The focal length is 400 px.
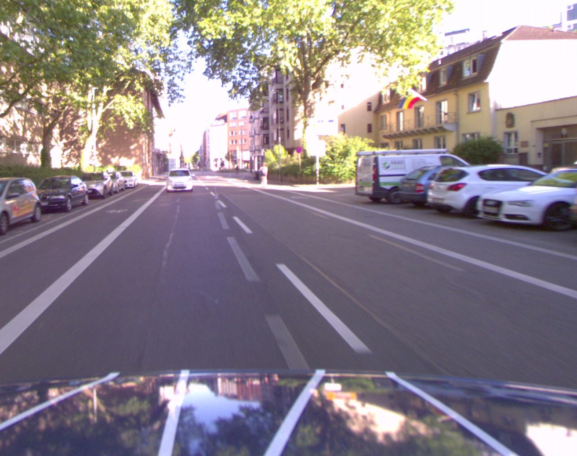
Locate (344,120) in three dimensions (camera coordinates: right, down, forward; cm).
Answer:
(620, -1308, 5030)

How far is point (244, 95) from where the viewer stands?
152 feet

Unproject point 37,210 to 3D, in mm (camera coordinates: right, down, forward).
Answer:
(-7798, -425, 11042)

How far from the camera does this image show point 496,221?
1145cm

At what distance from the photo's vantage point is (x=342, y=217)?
13546 mm

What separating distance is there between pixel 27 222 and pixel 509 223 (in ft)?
40.7

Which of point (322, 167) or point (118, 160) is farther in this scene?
point (118, 160)

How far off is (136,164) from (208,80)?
487 inches

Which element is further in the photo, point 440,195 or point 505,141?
point 505,141

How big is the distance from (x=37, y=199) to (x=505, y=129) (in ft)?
111

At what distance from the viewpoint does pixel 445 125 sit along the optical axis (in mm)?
38069

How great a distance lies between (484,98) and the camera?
116 ft

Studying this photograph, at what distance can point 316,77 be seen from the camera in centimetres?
3405

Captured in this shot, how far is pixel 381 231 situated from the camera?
10.8 m

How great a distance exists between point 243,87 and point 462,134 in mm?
22318

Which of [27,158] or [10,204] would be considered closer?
[10,204]

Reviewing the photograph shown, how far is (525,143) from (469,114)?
220 inches

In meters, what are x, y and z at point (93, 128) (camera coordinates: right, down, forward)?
(-18.93, -9.45, 34.90)

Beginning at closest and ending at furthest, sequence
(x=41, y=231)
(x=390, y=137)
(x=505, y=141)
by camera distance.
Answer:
(x=41, y=231), (x=505, y=141), (x=390, y=137)

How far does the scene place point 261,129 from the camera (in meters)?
70.0

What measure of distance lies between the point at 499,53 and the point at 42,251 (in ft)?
120

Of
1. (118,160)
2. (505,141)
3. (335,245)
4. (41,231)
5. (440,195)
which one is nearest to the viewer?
(335,245)

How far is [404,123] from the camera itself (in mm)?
44357
